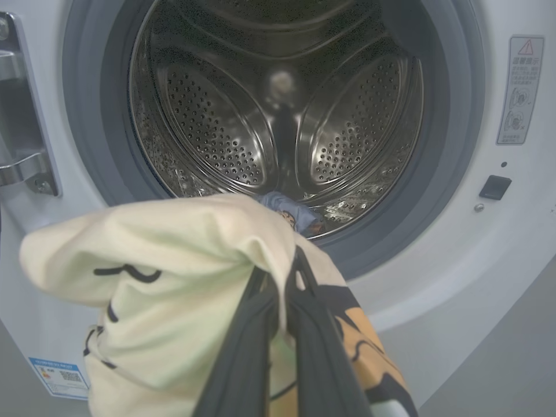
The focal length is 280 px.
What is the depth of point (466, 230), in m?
0.280
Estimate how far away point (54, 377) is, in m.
0.382
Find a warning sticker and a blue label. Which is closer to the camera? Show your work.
Warning sticker: at (522, 87), depth ≈ 20.8 cm
Blue label: at (59, 371), depth ≈ 37.2 cm
Comparison: 20.8 < 37.2
Closer: warning sticker
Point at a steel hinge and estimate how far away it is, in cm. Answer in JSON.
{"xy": [7, 104], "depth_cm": 19.9}
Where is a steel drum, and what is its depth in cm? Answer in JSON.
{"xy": [278, 104], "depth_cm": 48.8}
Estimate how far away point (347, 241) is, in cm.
32.4
